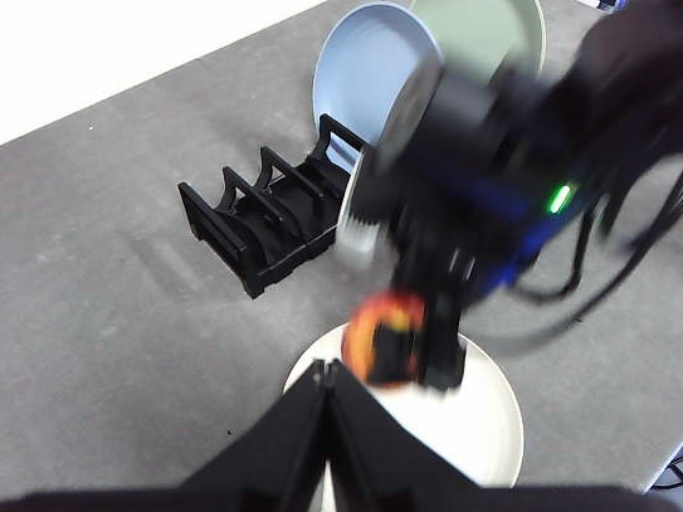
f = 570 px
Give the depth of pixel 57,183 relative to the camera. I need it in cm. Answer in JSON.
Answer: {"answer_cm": 70.5}
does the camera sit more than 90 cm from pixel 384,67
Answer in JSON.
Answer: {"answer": false}
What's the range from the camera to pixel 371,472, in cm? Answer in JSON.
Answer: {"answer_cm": 8.2}
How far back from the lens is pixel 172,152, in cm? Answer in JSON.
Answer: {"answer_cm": 74.0}
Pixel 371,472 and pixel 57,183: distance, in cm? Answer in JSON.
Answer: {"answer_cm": 72.8}
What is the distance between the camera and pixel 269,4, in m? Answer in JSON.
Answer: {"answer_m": 0.918}
